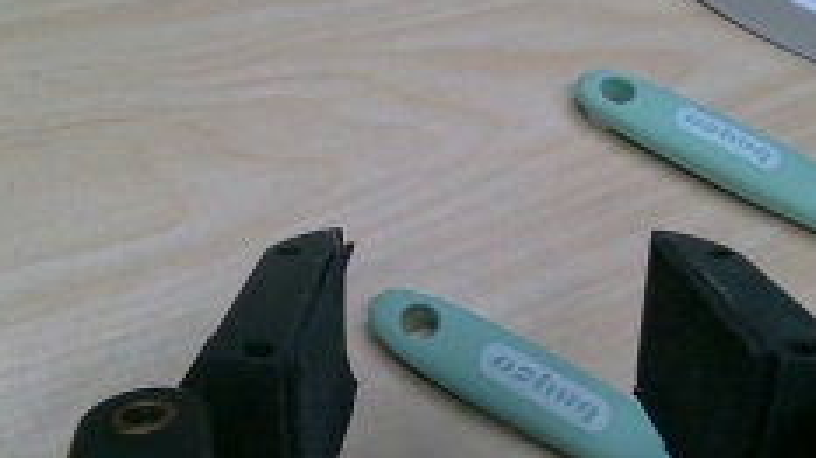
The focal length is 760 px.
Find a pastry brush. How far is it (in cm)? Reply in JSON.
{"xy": [530, 389], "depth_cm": 13.2}
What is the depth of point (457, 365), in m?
0.132
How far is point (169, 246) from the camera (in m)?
0.141
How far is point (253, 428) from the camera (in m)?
0.077
